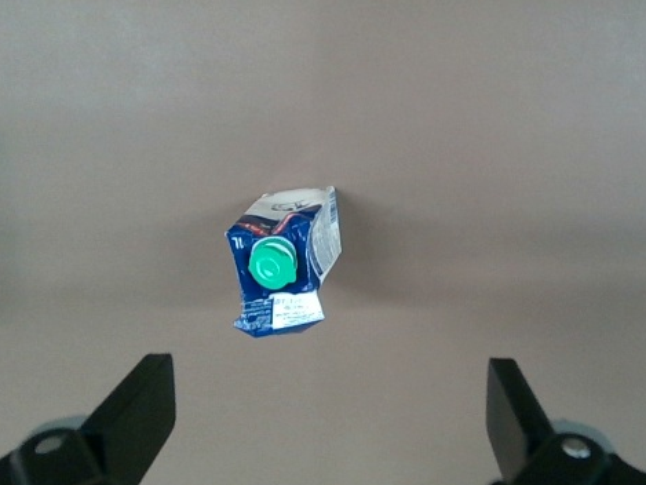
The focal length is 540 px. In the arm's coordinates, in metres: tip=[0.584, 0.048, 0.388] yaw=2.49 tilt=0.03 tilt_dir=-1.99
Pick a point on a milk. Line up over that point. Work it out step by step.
Milk: pixel (283, 261)
Spot straight below the gripper: (360, 203)
Gap right in the picture ≈ -0.050 m
Gap up in the picture ≈ -0.014 m
Picture right, in the arm's axes = (cos(yaw), sin(yaw)) = (cos(2.49), sin(2.49)) = (-0.795, 0.606)
Picture up, in the arm's axes = (-sin(yaw), cos(yaw)) = (-0.606, -0.795)
Move = gap right * picture right + gap up * picture up = -0.050 * (-0.795, 0.606) + (-0.014) * (-0.606, -0.795) = (0.048, -0.019) m
Goal = tip + move = (0.584, 0.048) + (0.048, -0.019) = (0.632, 0.029) m
Distance to move = sqrt(0.048^2 + (-0.019)^2) = 0.052 m
Already lined up (within 0.02 m)? 0.052 >= 0.02, so no
